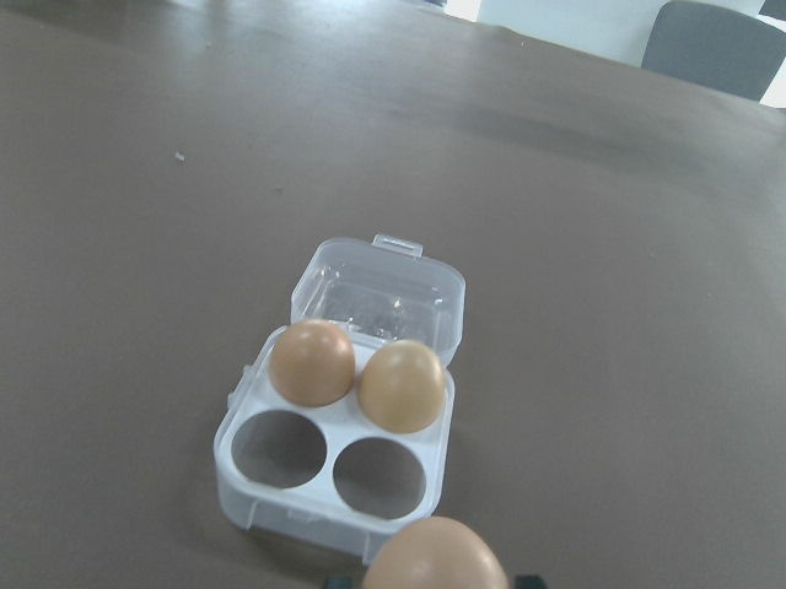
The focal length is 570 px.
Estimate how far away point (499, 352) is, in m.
0.375
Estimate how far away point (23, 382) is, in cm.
28.4
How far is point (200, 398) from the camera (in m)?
0.299
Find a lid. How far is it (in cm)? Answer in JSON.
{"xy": [388, 293], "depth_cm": 39.6}
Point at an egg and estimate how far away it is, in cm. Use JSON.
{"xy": [312, 356], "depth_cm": 26.3}
